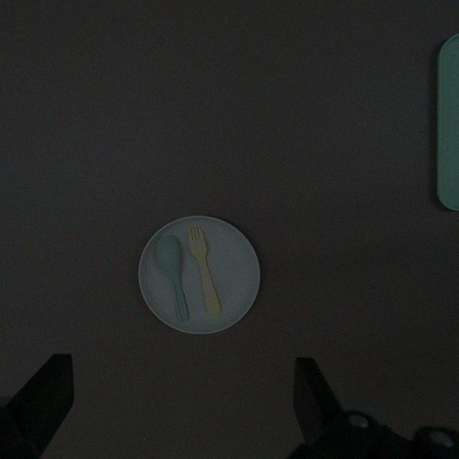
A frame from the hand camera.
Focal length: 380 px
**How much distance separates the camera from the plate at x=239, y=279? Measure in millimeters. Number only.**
635

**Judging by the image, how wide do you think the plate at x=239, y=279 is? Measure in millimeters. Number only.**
203

